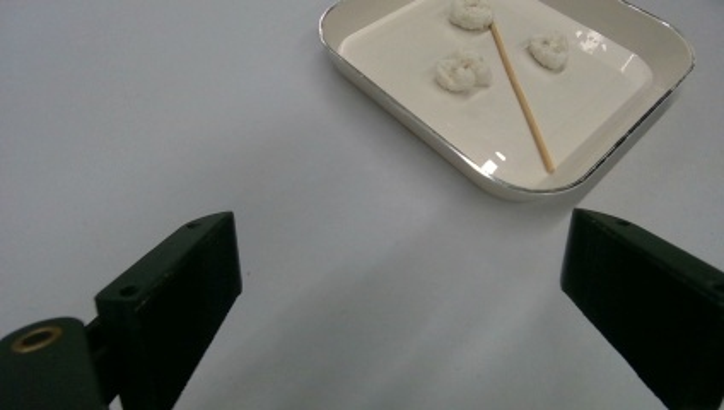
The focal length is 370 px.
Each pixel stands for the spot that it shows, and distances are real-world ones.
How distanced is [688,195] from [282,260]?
7.04 inches

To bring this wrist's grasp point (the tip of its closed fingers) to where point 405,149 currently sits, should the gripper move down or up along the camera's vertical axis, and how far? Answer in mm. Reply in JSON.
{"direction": "up", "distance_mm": 33}

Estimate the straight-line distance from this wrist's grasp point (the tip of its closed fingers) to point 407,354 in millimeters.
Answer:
47

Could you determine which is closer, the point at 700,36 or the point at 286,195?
the point at 286,195

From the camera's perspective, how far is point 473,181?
0.159m

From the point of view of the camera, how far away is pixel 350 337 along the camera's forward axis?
13.1cm

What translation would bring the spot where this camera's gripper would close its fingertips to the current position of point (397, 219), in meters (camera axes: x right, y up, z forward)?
(0.005, 0.002, 0.041)

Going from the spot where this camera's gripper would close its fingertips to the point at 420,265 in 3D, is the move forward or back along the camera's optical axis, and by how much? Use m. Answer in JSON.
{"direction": "forward", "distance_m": 0.031}

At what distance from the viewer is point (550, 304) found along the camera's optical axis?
0.138 meters

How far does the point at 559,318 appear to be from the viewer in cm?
13.5

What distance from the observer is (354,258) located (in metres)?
0.145

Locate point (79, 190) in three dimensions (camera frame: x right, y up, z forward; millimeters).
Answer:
(-122, 6, 158)

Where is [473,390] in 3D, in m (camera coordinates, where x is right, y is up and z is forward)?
(0.037, -0.062, 0.123)

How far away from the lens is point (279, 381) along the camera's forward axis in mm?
123

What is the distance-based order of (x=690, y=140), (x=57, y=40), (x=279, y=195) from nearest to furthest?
(x=279, y=195)
(x=690, y=140)
(x=57, y=40)

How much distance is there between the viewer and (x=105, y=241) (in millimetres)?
147

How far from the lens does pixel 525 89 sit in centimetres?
19.1

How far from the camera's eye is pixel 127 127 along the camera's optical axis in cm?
17.6

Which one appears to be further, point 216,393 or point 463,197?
point 463,197

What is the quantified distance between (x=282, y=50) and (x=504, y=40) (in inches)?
4.94

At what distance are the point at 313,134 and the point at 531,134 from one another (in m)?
0.104

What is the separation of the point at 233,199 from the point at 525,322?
125 mm

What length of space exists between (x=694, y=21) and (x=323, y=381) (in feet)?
0.969

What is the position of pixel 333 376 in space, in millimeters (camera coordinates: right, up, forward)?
(-10, -58, 124)

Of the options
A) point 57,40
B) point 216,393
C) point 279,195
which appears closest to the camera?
point 216,393

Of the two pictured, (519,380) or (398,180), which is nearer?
(519,380)

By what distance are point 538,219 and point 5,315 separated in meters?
0.206
